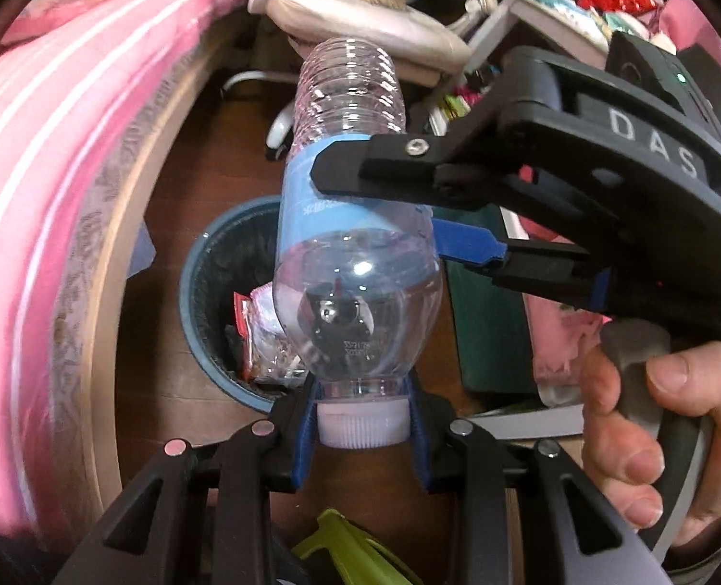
[request] distance camera the surface at (126, 396)
Answer in a sentence.
[reply] The camera sees the surface at (126, 396) at a depth of 41.4 centimetres.
[request] I'm trying to figure out how much farther back the white cap near (362, 425) is than the surface at (541, 453). Any idea? Answer in a sentence.
[reply] Behind the surface at (541, 453), at a greater camera distance, sits the white cap near (362, 425), by 2.0 centimetres.
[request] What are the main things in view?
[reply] A plastic bottle, a gripper, a hand, a bin with wrappers, and pink striped bedding.
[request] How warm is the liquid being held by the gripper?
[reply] I can't tell its temperature from a photo.
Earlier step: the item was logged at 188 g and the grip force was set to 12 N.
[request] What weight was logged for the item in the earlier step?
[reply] The logged weight was 188 g.
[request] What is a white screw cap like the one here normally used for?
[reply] It is used to seal a container so the contents don't spill.
